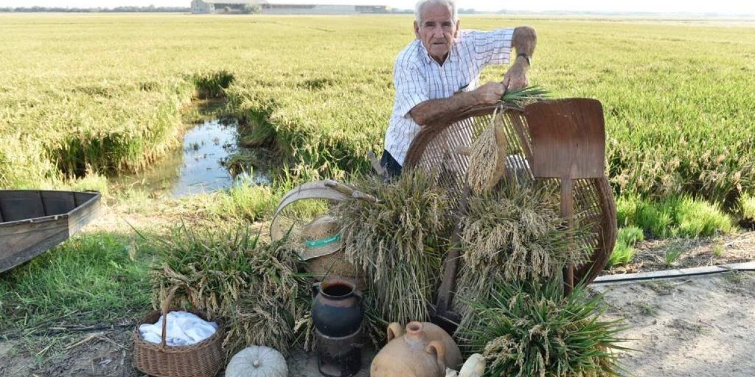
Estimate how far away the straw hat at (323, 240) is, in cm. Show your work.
Edge pixels: (321, 216), (321, 256)
True size ≈ 24.1 cm
Apparent size = 256 − 216 = 40 px
Focal length ≈ 530 px
Distance from the camera = focal length × true size ÷ apparent size = 530 × 24.1 ÷ 40 = 319.3 cm
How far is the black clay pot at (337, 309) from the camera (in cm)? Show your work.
Edge pixels: (337, 281), (337, 337)
True size ≈ 29.5 cm
Apparent size = 337 − 281 = 56 px
Distance from the camera = focal length × true size ÷ apparent size = 530 × 29.5 ÷ 56 = 279.2 cm
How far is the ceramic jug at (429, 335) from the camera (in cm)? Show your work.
Edge pixels: (388, 325), (462, 360)
True size ≈ 41.8 cm
Apparent size = √((462 − 388)² + (360 − 325)²) = 82 px
Distance from the camera = focal length × true size ÷ apparent size = 530 × 41.8 ÷ 82 = 270.2 cm
